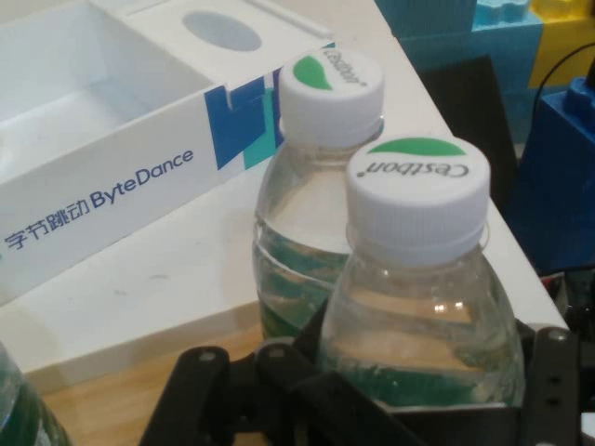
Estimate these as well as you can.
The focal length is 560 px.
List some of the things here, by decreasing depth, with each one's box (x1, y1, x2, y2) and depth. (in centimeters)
yellow plastic block: [529, 16, 595, 87], 116.7 cm
blue plastic block: [400, 12, 543, 92], 116.4 cm
blue plastic block: [505, 78, 595, 272], 99.9 cm
white cardboard box: [0, 0, 330, 305], 48.6 cm

